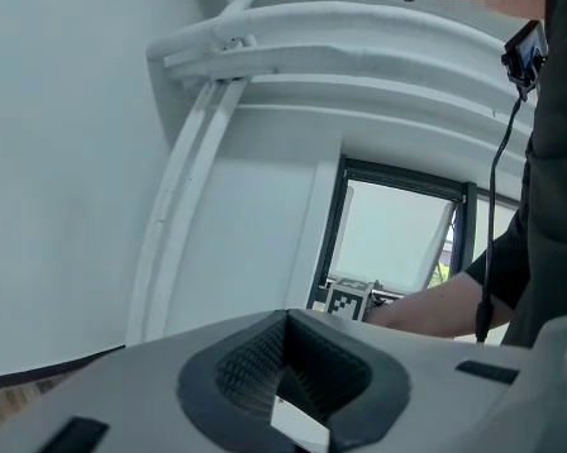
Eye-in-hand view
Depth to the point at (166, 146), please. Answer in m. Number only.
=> 1.228
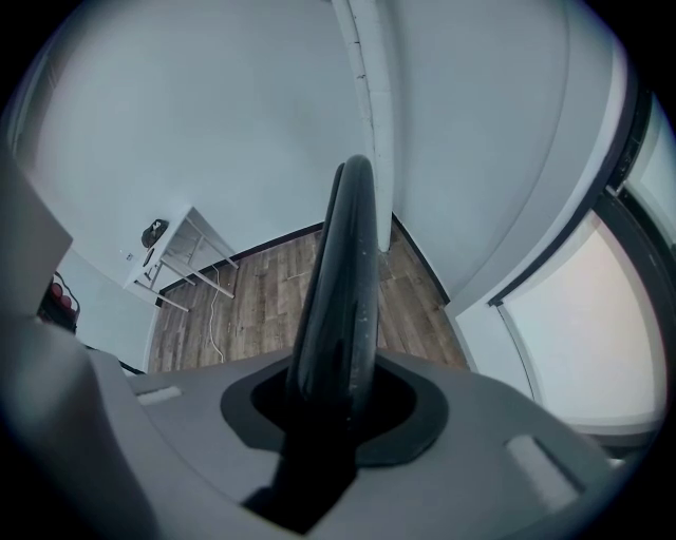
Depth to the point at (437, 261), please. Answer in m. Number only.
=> 0.953
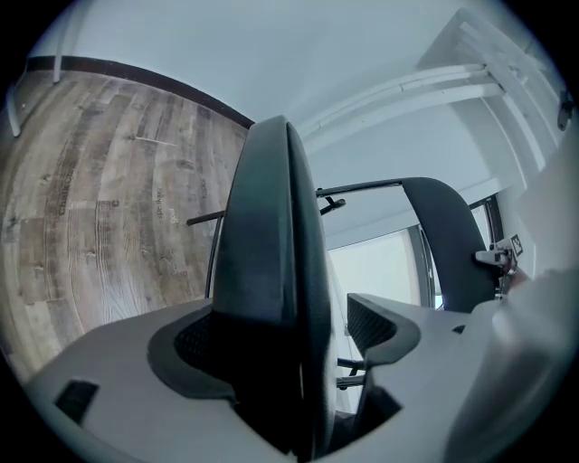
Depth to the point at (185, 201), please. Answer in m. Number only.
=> 0.502
